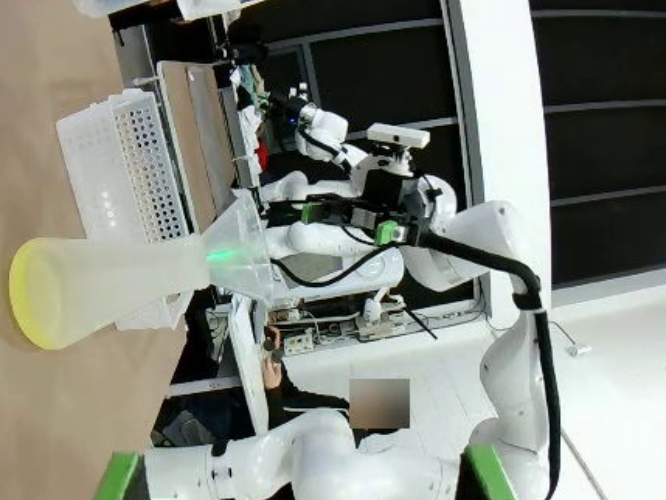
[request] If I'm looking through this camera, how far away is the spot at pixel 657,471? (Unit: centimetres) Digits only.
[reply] 293.3
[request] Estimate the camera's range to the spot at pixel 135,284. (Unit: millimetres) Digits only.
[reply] 440
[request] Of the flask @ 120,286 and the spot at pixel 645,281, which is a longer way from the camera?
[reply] spot at pixel 645,281
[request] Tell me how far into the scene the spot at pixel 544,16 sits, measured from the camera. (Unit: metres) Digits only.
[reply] 4.225
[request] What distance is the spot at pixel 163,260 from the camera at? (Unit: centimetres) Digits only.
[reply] 44.6
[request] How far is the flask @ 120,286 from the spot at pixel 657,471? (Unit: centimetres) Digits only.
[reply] 360.0
